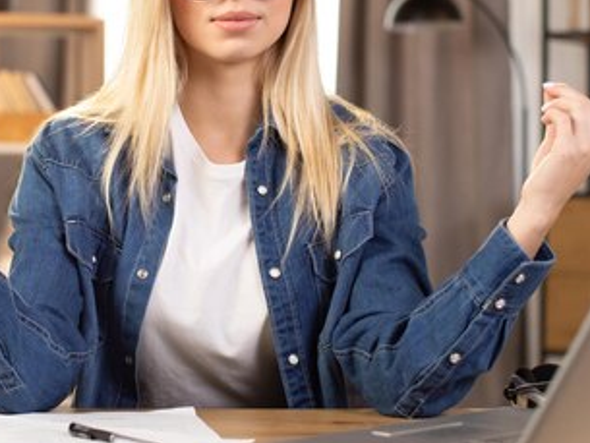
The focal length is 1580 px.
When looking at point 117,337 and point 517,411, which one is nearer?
point 517,411

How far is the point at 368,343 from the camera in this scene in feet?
5.81

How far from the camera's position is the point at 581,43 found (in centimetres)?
486

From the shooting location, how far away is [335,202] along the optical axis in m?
1.91

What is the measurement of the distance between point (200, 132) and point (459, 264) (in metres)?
2.83

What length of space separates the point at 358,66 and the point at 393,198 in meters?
2.86

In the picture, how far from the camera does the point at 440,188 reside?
188 inches

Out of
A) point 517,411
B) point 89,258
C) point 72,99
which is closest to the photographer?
point 517,411

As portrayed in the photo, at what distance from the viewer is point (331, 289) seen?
1.92m

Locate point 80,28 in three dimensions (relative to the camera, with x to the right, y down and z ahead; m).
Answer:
(-0.61, -0.55, 4.44)

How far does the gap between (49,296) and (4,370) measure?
20 centimetres

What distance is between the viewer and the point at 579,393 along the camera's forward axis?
1.14 m

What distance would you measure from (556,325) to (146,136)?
2.78 metres

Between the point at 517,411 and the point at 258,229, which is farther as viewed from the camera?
the point at 258,229

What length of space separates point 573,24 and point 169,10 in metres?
2.85

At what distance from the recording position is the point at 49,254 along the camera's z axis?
1836 millimetres

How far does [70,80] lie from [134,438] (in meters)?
3.36

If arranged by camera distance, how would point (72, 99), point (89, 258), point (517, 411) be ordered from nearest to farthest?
point (517, 411)
point (89, 258)
point (72, 99)

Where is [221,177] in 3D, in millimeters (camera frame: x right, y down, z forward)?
(-92, -56, 1982)

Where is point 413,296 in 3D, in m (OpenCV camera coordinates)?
(0.14, 0.09, 1.85)

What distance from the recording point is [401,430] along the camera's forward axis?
4.65ft

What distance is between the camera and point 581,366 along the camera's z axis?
112 cm
